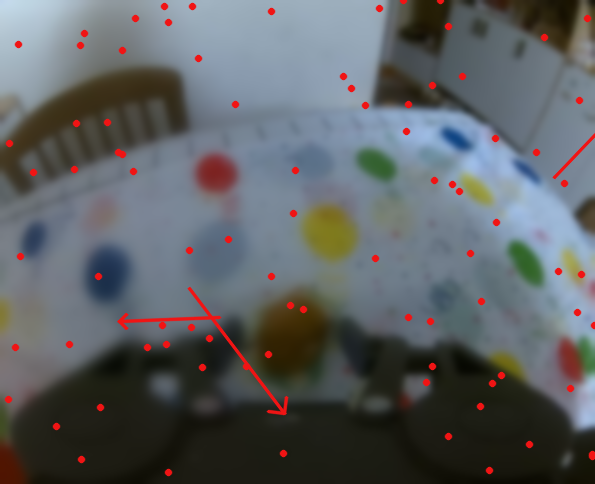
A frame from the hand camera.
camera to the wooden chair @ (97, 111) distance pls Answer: 17 inches
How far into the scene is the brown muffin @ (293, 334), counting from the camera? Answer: 6 inches
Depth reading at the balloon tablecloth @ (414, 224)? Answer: 9 inches
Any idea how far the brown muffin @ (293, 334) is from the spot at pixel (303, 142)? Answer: 8 inches
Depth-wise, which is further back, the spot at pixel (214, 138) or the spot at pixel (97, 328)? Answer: the spot at pixel (214, 138)
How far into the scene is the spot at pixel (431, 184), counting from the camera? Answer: 10 inches
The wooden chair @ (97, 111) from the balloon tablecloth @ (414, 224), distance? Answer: 23 inches
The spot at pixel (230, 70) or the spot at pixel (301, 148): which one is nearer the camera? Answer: the spot at pixel (301, 148)
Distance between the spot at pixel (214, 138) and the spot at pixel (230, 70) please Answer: 27 inches
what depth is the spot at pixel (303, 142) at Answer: 11 inches
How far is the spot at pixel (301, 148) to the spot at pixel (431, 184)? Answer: 5 inches
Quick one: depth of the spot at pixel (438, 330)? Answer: 7 inches
